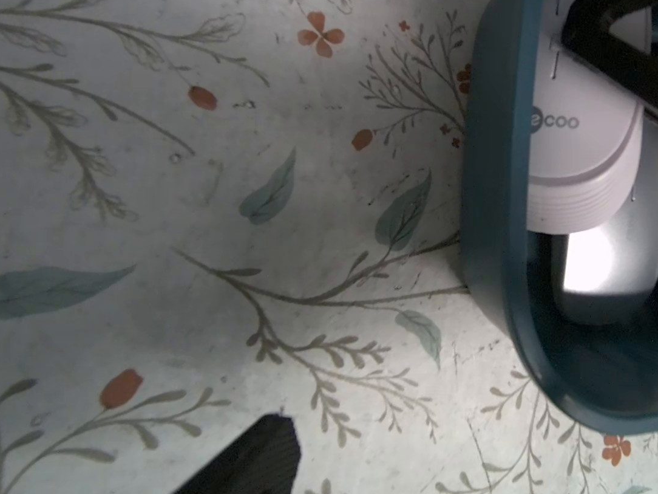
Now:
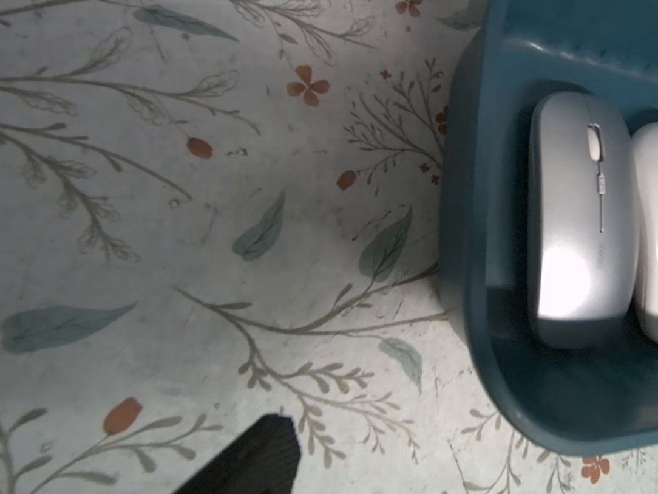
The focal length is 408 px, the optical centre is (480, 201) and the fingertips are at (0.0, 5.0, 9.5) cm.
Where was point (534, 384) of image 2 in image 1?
[562, 361]
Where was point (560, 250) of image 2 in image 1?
[589, 221]
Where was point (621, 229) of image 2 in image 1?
[651, 200]
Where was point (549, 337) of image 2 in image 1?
[574, 313]
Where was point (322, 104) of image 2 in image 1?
[336, 56]
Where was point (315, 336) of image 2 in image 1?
[329, 307]
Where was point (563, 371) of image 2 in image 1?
[590, 348]
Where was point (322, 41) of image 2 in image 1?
out of view
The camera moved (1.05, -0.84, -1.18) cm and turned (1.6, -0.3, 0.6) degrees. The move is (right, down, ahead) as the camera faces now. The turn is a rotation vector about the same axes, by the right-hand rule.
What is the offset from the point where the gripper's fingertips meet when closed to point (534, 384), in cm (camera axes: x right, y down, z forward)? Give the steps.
In image 1: (562, 361)
Lens distortion: small
Corrected for the turn = (562, 361) rotated by (-1.6, 0.3, -0.6) degrees = (567, 374)
Disparity in x = 567 - 534 = 33 px
Pixels from centre = 567 - 480 = 87 px
Depth = (focal length * move right - pixels from centre * move ahead) / disparity = (408 * 1.05 - 87 * (-1.18)) / 33 = (428.4 - (-102.66)) / 33 = 531.06 / 33 = 16.1 cm
Right of the camera: about 2.1 cm
Down from the camera: about 6.8 cm
From the fingertips = (right, down, depth) - fingertips = (2.1, 6.8, 16.1) - (0.0, 5.0, 9.5) = (2.1, 1.8, 6.6) cm
Would closing now pinch that exact spot? no
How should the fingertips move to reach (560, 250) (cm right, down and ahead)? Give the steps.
In image 1: (589, 221)
Lens distortion: small
Corrected for the turn = (589, 221) rotated by (-1.6, 0.3, -0.6) degrees = (592, 231)
Disparity in x = 592 - 560 = 32 px
Pixels from centre = 592 - 480 = 112 px
Depth = (focal length * move right - pixels from centre * move ahead) / disparity = (408 * 1.05 - 112 * (-1.18)) / 32 = (428.4 - (-132.16)) / 32 = 560.56 / 32 = 17.5 cm
Right of the camera = (x - centre x) * depth / focal length = (560 - 480) * 17.5 / 408 = 3.4 cm
Down from the camera = (y - centre y) * depth / focal length = (250 - 201) * 17.5 / 408 = 2.1 cm
From the fingertips = (right, down, depth) - fingertips = (3.4, 2.1, 17.5) - (0.0, 5.0, 9.5) = (3.4, -2.9, 8.0) cm
Would closing now pinch that exact spot? no
